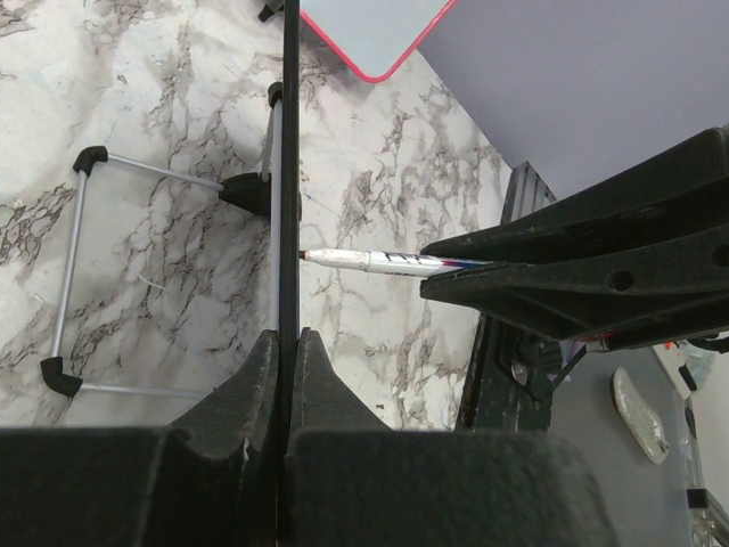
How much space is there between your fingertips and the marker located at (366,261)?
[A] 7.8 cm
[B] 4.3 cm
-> [A]
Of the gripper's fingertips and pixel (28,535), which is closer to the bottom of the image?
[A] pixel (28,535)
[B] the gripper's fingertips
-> [A]
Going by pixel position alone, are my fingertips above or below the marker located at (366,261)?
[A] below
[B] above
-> [A]
